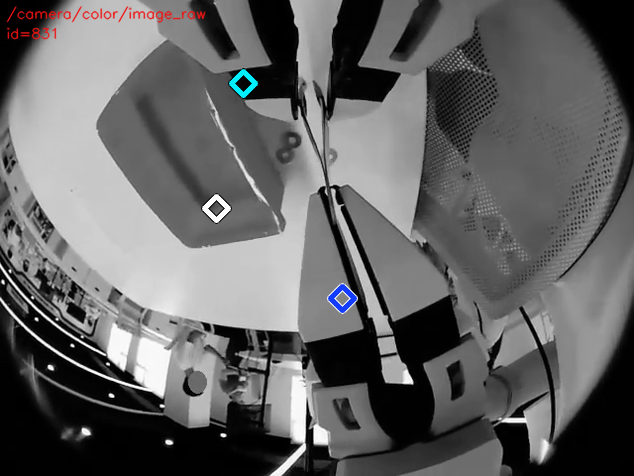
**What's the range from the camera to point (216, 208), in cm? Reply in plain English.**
Estimated at 21.9 centimeters.

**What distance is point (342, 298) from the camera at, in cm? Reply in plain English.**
Looks like 6.2 centimeters.

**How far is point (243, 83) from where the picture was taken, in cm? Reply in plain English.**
It's 6.3 centimeters away.

